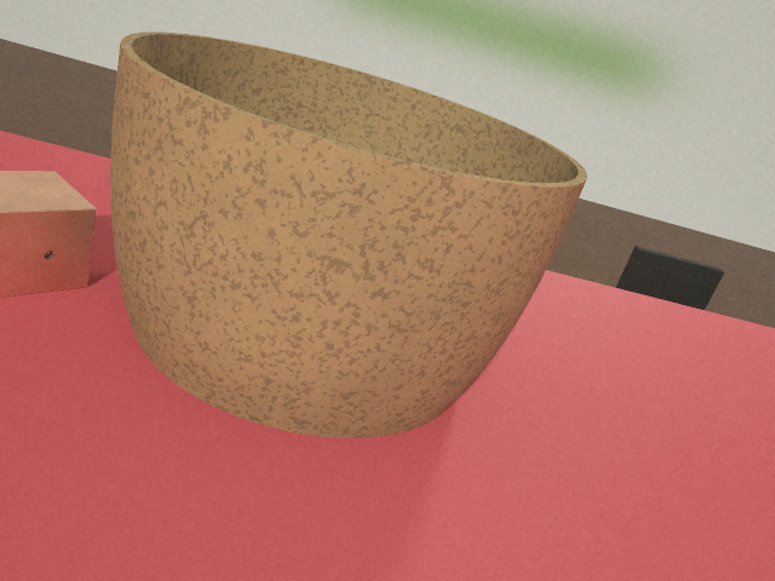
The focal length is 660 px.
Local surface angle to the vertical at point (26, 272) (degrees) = 0 deg
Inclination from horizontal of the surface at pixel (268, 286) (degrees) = 84 deg
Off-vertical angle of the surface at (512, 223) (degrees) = 0 deg
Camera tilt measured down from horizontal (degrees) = 23 deg
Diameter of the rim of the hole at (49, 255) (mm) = 5mm
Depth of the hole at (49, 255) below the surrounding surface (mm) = 5mm
